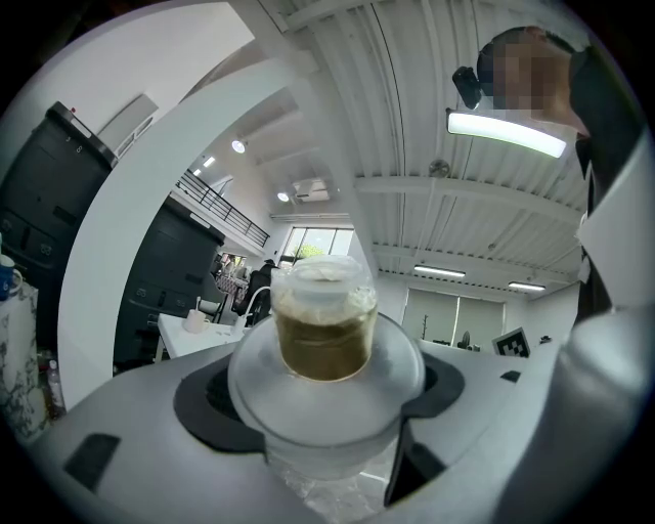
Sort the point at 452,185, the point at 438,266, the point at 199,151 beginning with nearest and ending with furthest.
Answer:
the point at 199,151
the point at 452,185
the point at 438,266

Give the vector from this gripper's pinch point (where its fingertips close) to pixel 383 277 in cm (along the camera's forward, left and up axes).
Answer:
(488.4, -193.6, -46.1)

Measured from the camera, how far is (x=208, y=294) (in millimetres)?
1172

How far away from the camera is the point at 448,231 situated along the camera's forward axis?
2.271 m

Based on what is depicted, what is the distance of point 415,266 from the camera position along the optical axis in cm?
323.6

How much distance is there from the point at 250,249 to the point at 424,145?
7.289 meters

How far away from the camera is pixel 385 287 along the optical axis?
4.873 metres

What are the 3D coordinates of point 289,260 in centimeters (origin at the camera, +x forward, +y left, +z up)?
(703.2, 166.0, 9.6)

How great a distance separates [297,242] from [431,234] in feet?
18.924

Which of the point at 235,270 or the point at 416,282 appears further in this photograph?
the point at 235,270

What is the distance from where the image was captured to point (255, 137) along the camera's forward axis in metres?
4.553

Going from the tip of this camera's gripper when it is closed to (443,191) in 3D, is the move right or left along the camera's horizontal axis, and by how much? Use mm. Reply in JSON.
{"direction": "right", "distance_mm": 1391}

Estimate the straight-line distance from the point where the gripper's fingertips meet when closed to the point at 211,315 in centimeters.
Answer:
164.5

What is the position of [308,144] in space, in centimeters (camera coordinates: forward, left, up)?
(456.6, 56.8, 405.1)

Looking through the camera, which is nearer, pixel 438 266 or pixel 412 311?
pixel 438 266

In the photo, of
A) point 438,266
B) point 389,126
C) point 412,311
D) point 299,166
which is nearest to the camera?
point 389,126

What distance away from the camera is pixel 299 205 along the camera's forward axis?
23.158 feet

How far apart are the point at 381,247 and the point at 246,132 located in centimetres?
614.0

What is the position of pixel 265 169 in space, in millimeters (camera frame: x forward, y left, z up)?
(5903, 2581, 4051)

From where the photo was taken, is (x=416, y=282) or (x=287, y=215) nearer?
(x=416, y=282)

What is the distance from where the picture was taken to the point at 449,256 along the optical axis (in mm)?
2831

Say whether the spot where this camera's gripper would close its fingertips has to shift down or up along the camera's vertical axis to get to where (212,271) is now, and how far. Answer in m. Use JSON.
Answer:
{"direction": "down", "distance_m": 0.141}

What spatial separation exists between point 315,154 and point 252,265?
18.700 feet

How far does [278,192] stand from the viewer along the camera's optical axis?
669.1 cm

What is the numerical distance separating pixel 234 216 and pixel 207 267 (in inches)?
251.42

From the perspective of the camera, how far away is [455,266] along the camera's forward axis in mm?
2887

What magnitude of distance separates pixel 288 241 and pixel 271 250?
0.931 m
